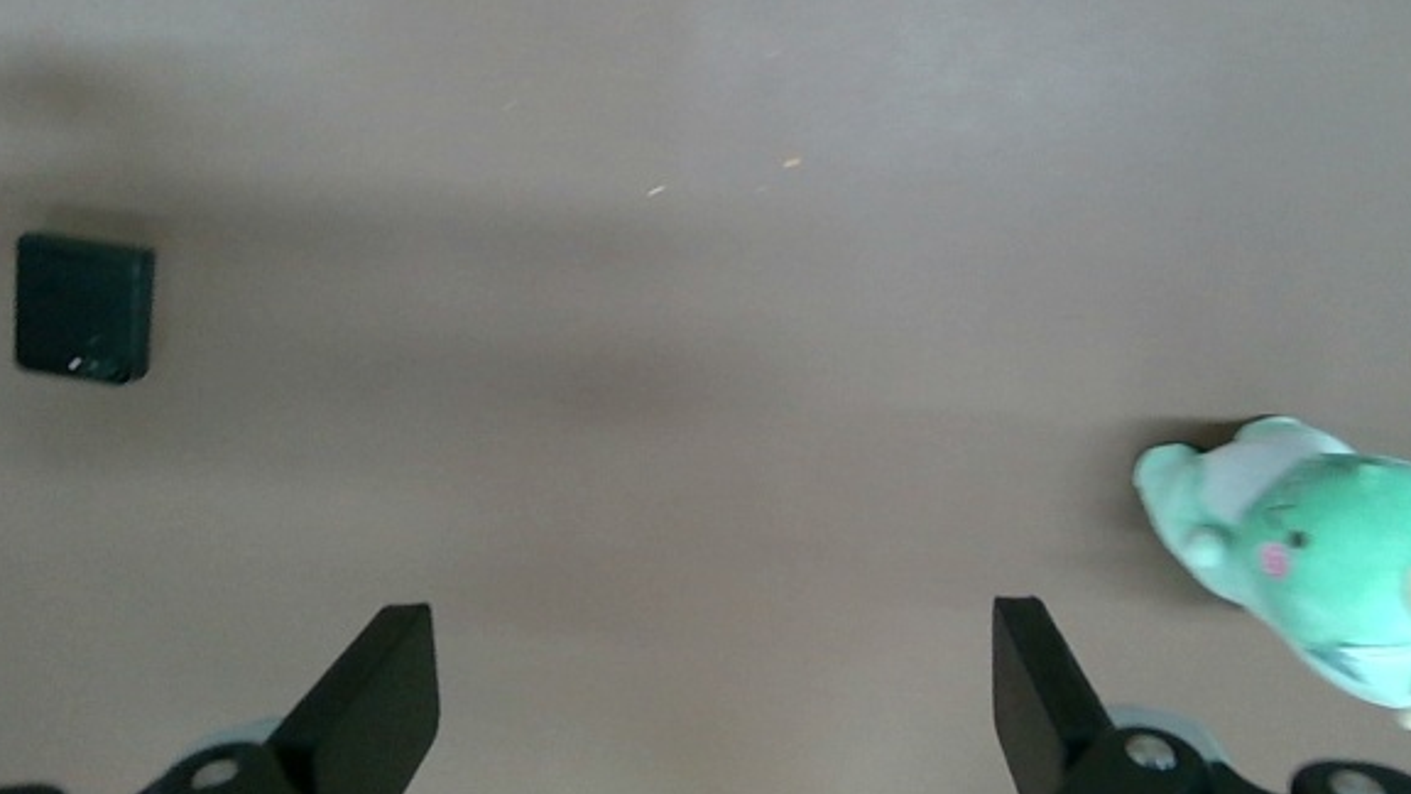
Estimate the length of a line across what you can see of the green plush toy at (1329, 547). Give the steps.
True size: about 9.9 cm
Edges: (1269, 626), (1398, 458)
Size in the image = sqrt((1398 - 1269)^2 + (626 - 458)^2) = 212 px
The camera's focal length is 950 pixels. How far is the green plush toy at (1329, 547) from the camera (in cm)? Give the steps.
Distance from the camera = focal length * true size / size in the image = 950 * 9.9 / 212 = 44.4 cm
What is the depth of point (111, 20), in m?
0.55
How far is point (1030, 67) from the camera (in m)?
0.55
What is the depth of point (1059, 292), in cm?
57.0
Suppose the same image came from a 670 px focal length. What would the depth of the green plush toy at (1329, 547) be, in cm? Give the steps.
Distance from the camera = focal length * true size / size in the image = 670 * 9.9 / 212 = 31.3 cm
